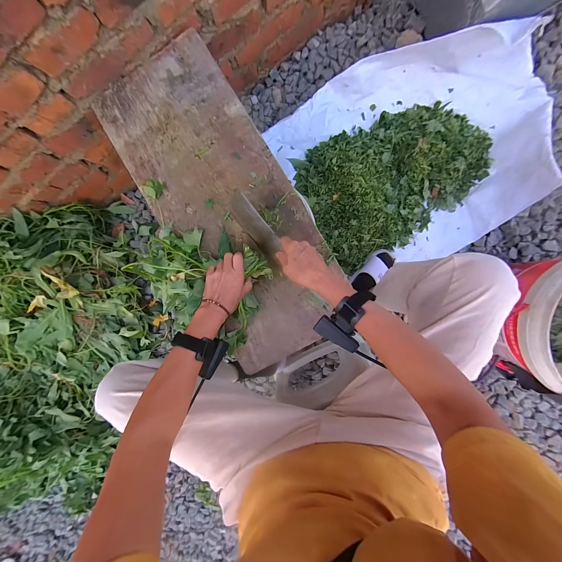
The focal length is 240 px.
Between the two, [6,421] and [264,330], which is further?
[6,421]

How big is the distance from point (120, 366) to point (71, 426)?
0.71 metres

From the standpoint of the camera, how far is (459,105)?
2.326ft

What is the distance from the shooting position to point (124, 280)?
841 millimetres

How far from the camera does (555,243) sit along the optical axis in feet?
2.41

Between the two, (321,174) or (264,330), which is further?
(321,174)

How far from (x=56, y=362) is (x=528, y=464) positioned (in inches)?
44.99

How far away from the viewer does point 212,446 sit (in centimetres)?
41.4

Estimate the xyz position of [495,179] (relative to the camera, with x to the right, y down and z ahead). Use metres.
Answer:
(0.615, -0.292, 0.681)

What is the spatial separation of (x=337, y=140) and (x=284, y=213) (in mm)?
415

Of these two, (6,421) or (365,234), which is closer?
(365,234)

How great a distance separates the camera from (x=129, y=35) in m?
0.51

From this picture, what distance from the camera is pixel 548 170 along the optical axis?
23.45 inches

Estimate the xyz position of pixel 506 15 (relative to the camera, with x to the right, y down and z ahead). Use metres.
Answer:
(0.526, -0.619, 0.554)

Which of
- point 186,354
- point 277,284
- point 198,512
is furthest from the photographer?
point 198,512

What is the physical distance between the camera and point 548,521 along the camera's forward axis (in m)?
0.15

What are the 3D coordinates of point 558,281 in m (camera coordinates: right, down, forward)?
(0.545, 0.001, 0.467)

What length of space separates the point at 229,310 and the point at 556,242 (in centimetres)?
100.6

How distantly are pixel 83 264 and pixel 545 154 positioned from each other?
1342 mm

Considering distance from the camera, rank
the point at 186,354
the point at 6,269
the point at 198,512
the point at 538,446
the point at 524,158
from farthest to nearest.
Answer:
the point at 198,512
the point at 538,446
the point at 6,269
the point at 524,158
the point at 186,354

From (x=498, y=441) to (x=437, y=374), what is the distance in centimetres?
7.5

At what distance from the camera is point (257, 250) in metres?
0.51

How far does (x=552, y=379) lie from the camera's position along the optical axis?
0.48 metres
